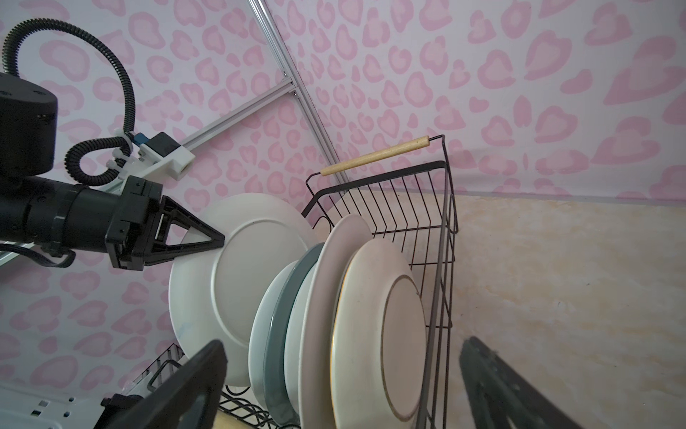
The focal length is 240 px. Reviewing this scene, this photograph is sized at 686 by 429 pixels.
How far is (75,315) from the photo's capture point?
1.807 ft

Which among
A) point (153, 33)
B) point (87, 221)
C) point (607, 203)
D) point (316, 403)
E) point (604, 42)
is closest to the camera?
point (316, 403)

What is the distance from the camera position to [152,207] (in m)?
0.247

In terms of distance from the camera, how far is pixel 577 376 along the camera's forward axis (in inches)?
10.47

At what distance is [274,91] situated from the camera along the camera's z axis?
2.422ft

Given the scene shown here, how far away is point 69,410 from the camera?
322 millimetres

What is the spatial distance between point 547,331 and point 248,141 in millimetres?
786

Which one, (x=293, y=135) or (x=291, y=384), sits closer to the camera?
(x=291, y=384)

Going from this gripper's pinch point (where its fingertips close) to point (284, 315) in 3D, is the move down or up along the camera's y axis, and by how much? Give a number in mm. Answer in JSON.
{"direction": "down", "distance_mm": 50}

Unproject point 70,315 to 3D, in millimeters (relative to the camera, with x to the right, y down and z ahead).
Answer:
(-617, 211, 545)

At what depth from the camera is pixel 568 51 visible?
0.360 m

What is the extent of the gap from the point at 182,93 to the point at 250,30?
271mm

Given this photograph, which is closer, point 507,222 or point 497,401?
point 497,401

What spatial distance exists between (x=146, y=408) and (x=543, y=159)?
0.615 meters

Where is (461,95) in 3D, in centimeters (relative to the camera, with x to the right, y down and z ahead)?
(24.9, -23.3, 49.6)

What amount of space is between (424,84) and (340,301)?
50.9cm

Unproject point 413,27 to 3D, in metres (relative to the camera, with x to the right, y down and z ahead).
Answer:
(0.145, -0.356, 0.484)

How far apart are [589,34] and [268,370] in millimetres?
584

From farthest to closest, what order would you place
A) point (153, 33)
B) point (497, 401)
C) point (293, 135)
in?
point (293, 135)
point (153, 33)
point (497, 401)

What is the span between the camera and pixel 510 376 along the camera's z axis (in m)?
0.070

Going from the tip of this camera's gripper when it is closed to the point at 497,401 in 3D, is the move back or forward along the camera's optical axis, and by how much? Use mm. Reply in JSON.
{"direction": "back", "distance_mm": 23}

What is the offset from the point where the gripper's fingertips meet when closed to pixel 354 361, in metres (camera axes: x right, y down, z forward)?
(0.012, 0.062, 0.103)

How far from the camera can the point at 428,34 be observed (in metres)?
0.473

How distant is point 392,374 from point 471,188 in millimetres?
518

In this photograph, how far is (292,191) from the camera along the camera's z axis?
85.4cm

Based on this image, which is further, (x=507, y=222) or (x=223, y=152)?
(x=223, y=152)

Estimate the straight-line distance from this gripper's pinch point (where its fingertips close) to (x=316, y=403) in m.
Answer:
0.132
